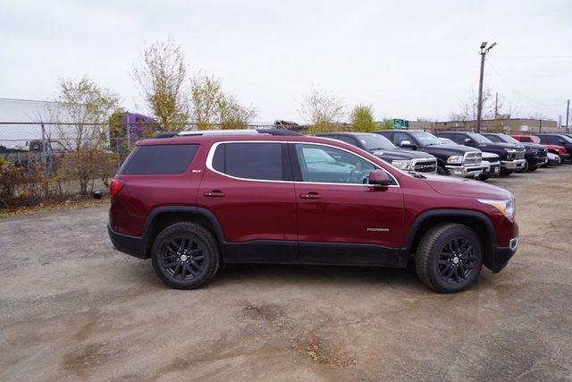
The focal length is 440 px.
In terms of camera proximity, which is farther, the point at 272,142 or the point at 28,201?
the point at 28,201

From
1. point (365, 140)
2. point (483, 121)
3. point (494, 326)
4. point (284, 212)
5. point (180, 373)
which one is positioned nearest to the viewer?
point (180, 373)

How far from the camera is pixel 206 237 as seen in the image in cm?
496

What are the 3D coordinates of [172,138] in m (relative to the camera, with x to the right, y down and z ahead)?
(-1.37, -0.64, 5.39)

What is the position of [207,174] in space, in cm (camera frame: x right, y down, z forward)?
(-89, -18, 502)

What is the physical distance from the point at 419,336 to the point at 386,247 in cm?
119

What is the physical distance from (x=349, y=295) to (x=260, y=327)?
1.20 metres

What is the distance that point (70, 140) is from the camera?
11.4 m

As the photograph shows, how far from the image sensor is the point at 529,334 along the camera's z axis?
3854mm

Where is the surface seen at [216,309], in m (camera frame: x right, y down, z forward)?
(-0.69, 1.19, 4.44)

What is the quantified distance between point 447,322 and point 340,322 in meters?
0.99

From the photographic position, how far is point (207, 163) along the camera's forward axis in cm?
508

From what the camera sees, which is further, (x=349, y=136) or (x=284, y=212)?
(x=349, y=136)

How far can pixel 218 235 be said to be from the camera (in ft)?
16.3

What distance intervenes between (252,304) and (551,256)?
4.41 metres

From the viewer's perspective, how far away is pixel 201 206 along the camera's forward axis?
4.93 metres

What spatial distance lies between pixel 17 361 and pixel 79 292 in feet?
5.17

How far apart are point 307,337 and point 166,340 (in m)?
1.20

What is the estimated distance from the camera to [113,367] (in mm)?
3377

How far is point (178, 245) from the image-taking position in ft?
16.5

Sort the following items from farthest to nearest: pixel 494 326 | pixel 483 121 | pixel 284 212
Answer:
pixel 483 121 → pixel 284 212 → pixel 494 326

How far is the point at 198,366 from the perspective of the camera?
337cm

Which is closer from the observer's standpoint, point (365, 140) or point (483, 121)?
point (365, 140)
